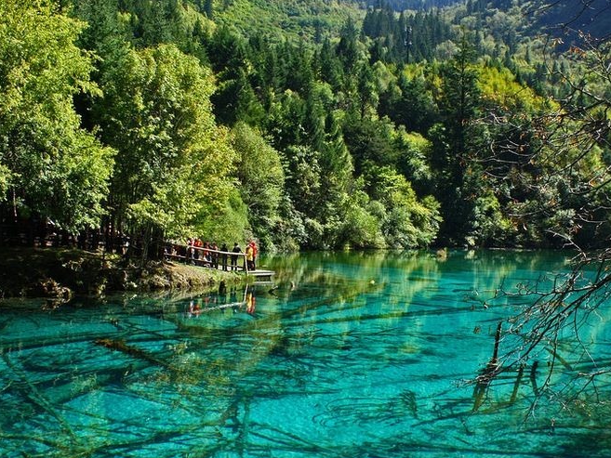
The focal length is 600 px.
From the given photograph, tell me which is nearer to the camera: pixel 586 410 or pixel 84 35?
pixel 586 410

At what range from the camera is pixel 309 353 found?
591 inches

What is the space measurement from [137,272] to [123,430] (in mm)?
16434

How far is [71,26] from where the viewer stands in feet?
76.2

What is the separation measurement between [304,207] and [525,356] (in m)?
51.7

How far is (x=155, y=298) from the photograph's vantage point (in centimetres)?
2314

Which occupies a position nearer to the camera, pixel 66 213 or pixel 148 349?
pixel 148 349

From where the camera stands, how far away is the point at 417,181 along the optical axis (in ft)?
239

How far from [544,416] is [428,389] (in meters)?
2.34

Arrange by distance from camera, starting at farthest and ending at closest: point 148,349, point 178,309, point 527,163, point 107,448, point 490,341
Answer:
1. point 178,309
2. point 490,341
3. point 148,349
4. point 107,448
5. point 527,163

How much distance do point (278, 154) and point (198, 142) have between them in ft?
99.7

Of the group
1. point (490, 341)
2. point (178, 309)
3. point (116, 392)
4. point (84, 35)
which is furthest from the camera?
point (84, 35)

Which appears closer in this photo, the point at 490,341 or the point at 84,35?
the point at 490,341

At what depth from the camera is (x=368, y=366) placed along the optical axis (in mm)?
14093

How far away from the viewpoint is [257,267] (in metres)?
36.6

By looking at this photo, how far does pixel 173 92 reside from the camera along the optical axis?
24.9m

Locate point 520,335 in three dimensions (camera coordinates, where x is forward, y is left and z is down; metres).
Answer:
(4.60, -1.63, 0.81)

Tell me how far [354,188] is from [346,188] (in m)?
2.12

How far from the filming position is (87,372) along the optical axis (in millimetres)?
12445

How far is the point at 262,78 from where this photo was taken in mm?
73129

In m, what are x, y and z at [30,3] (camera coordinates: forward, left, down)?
(21.77, 10.06, -8.26)

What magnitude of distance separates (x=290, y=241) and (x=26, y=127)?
1314 inches

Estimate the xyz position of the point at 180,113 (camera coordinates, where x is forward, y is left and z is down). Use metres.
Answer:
(25.41, 5.29, -4.90)
